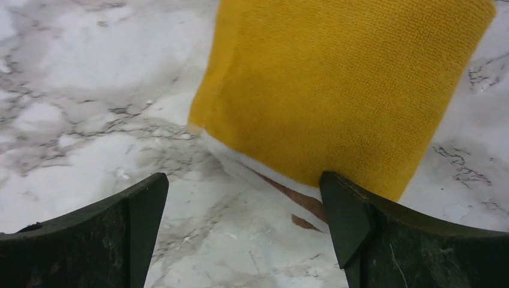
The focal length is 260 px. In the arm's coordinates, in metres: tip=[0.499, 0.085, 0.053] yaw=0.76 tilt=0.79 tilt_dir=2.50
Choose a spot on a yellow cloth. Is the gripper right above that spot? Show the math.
Yellow cloth: at (333, 75)
Spot straight below the gripper: (250, 170)
Offset right in the image ≈ 0.049 m
Offset up in the image ≈ 0.057 m
Image right, in the arm's axes = (cos(yaw), sin(yaw)) = (cos(0.76), sin(0.76)) = (0.725, 0.689)
Image up, in the arm's axes = (-sin(yaw), cos(yaw)) = (-0.689, 0.725)
Move = offset right · image right + offset up · image up = 0.049 · (0.725, 0.689) + 0.057 · (-0.689, 0.725) = (-0.004, 0.075) m
Target = tip + move = (0.499, 0.085) + (-0.004, 0.075) = (0.495, 0.160) m
Distance to move = √((-0.004)² + 0.075²) = 0.075 m
Lined up (within 0.02 m)? 0.075 ≥ 0.02, so no
